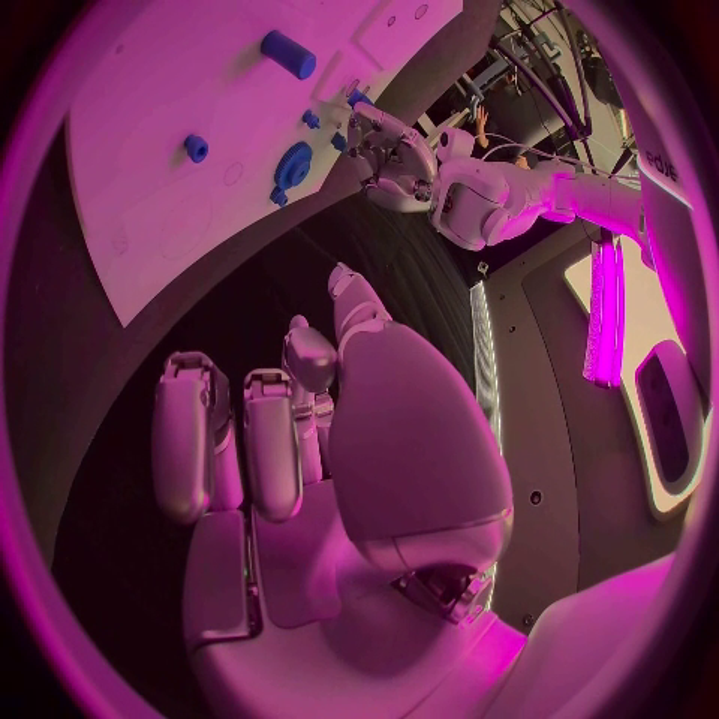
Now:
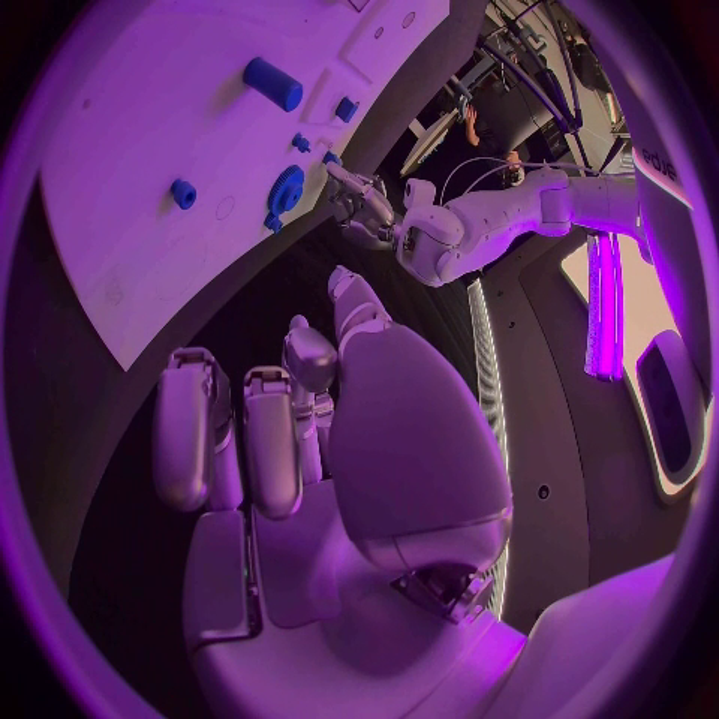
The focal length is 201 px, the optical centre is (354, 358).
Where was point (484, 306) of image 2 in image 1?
[486, 308]
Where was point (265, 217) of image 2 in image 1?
[272, 191]
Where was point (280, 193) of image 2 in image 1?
[288, 168]
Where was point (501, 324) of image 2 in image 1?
[501, 328]
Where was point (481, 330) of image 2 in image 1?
[482, 332]
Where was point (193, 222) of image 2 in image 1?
[202, 183]
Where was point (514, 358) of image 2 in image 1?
[513, 362]
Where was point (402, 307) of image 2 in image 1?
[405, 302]
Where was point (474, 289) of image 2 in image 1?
[476, 292]
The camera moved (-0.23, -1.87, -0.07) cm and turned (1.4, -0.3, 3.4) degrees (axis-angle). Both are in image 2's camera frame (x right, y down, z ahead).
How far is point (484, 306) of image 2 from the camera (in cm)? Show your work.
In image 1: (486, 308)
Lens distortion: too large to triangulate
Estimated depth ~ 210.9 cm
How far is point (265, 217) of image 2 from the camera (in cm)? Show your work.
In image 1: (272, 191)
Lens distortion: too large to triangulate
Estimated depth ~ 23.7 cm
